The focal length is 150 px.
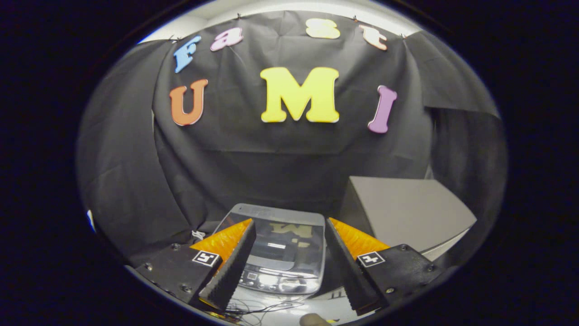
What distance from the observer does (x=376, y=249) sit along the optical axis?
7.9 centimetres

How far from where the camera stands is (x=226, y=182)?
82.0cm

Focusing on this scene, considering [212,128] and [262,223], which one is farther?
[212,128]

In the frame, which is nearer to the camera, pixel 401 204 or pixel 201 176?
pixel 401 204

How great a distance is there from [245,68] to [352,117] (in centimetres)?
60.6

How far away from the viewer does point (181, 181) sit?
2.671 ft

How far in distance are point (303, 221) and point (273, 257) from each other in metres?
0.17

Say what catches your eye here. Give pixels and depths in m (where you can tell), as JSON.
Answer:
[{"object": "shiny control strip", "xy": [276, 280]}, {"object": "washing machine", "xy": [276, 253], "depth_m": 0.375}, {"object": "booth wall", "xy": [253, 168], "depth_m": 0.769}, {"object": "grey box", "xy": [403, 212], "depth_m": 0.221}]

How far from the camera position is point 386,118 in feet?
2.06

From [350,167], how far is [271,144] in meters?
0.45

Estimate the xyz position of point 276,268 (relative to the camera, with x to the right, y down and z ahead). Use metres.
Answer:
(-0.050, 0.341, 0.309)

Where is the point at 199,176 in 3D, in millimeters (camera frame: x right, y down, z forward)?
(-611, 87, 804)

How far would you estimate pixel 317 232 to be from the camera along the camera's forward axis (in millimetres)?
424

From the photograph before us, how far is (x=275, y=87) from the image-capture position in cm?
57.8

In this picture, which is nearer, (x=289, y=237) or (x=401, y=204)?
(x=401, y=204)

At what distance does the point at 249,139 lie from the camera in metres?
0.70

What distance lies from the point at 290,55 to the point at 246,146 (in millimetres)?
580

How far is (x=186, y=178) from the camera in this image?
82.0 cm
